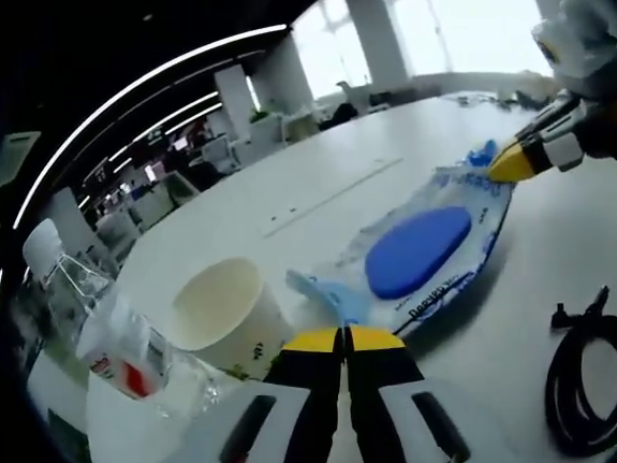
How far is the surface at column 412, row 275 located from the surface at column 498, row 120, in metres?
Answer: 0.673 m.
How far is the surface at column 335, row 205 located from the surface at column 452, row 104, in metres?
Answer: 0.907 m.
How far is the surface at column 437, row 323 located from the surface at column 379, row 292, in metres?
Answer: 0.049 m.
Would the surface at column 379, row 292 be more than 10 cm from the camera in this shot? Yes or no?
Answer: Yes.
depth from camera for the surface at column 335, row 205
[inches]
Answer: 12.8 in.
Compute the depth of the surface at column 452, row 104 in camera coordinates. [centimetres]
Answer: 75.4 cm.
